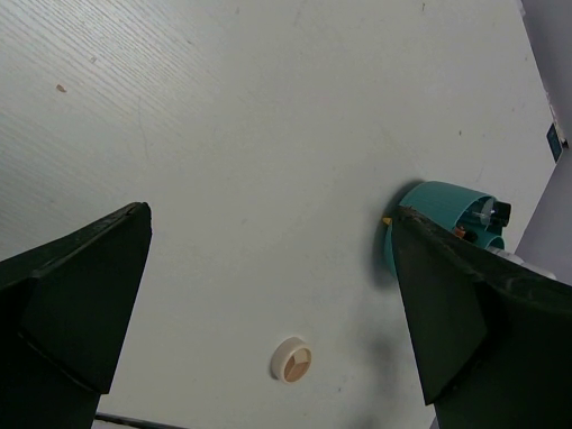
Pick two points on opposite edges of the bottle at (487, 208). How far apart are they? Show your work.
Actual span: about 3.5 cm
Edge pixels: (483, 225), (490, 197)
Span in the image = sqrt((490 - 483)^2 + (225 - 197)^2) = 29 px
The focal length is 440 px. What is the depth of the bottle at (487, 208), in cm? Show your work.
Distance from the camera = focal length * actual span / span in the image = 440 * 3.5 / 29 = 53.1 cm
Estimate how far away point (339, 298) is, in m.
0.544
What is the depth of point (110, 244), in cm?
11.7
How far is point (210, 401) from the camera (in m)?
0.447
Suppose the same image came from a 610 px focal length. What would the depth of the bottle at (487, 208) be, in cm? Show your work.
Distance from the camera = focal length * actual span / span in the image = 610 * 3.5 / 29 = 73.6 cm
